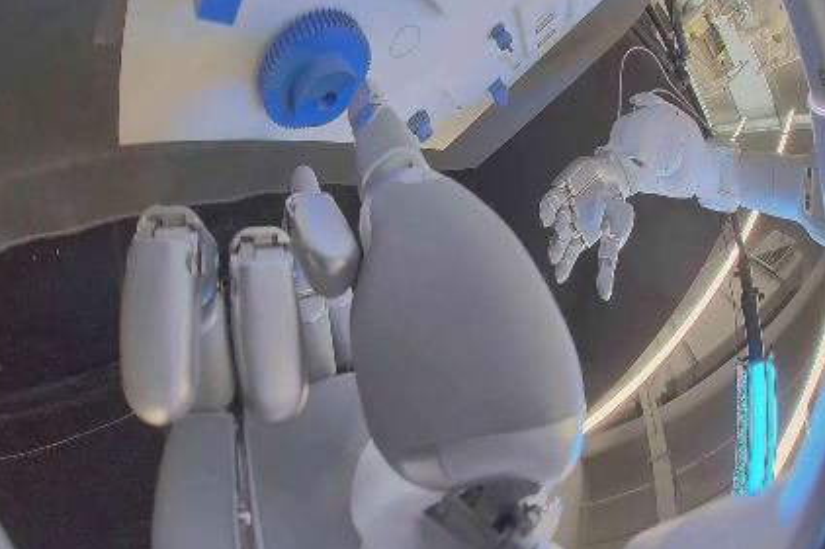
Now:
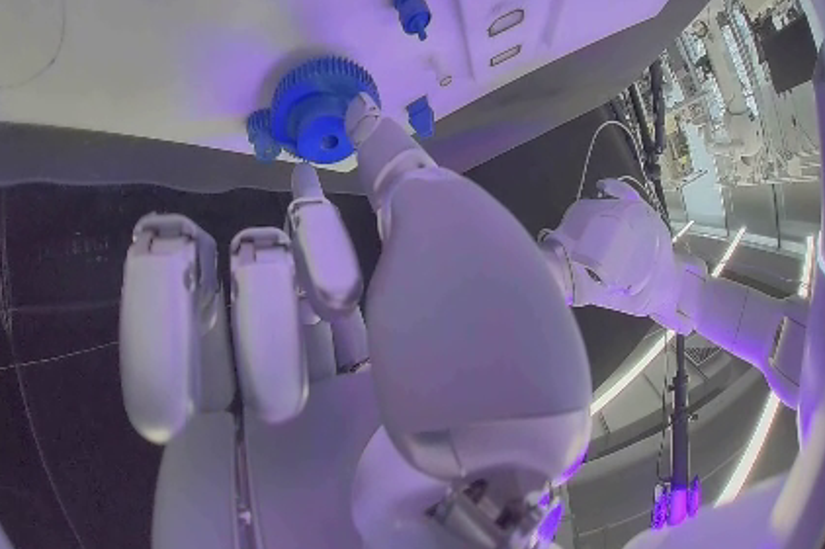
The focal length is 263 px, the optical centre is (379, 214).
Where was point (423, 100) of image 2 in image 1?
[498, 80]
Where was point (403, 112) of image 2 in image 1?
[488, 91]
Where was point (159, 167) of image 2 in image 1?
[345, 166]
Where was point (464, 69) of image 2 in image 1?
[523, 53]
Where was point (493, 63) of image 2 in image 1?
[540, 45]
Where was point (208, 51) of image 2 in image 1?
[410, 81]
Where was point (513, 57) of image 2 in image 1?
[551, 36]
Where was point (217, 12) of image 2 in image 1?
[422, 60]
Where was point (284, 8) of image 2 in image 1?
[448, 52]
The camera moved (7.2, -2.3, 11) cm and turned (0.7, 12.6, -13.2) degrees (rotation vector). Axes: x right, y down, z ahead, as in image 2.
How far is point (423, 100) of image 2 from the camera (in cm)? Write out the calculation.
In image 1: (498, 80)
Lens distortion: too large to triangulate
Depth ≈ 20.5 cm
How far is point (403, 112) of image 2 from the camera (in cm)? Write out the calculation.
In image 1: (488, 91)
Lens distortion: too large to triangulate
Depth ≈ 21.9 cm
